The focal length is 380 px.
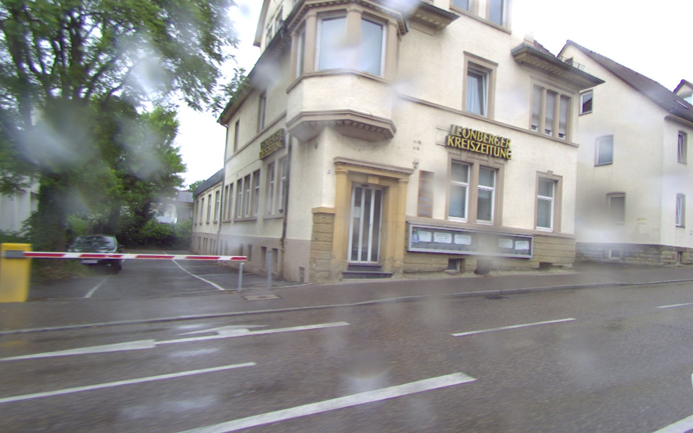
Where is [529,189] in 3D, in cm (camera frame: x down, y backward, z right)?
(-96, -1441, 678)

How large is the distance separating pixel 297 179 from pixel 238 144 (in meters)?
9.33

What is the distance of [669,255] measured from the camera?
63.1ft

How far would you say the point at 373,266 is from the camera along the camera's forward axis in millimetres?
11369

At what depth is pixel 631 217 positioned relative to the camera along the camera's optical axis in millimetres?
19611

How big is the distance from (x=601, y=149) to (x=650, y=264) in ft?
21.1

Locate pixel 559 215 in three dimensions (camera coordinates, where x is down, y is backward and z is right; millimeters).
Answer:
(-24, -15235, 8358)

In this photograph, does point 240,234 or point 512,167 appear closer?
point 512,167

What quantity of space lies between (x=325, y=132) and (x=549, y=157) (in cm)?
952

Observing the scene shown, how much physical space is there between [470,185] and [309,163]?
18.4ft

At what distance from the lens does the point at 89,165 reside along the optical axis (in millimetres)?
16580

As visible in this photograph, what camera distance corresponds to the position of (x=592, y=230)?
2123 cm

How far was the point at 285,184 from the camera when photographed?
12740 mm

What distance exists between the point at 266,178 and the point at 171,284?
7.41 meters

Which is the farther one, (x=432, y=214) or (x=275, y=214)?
(x=275, y=214)

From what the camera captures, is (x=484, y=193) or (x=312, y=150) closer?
(x=312, y=150)

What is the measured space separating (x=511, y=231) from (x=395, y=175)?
5166mm

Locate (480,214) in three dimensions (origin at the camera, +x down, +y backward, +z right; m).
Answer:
(-0.08, -14.27, 4.94)

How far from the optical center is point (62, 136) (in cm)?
1216

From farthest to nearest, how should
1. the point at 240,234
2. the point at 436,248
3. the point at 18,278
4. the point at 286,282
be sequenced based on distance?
the point at 240,234
the point at 436,248
the point at 286,282
the point at 18,278

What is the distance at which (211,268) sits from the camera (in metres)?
8.90

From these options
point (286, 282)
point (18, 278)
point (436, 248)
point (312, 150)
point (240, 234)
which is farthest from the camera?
point (240, 234)

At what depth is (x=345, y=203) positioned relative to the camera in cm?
1070
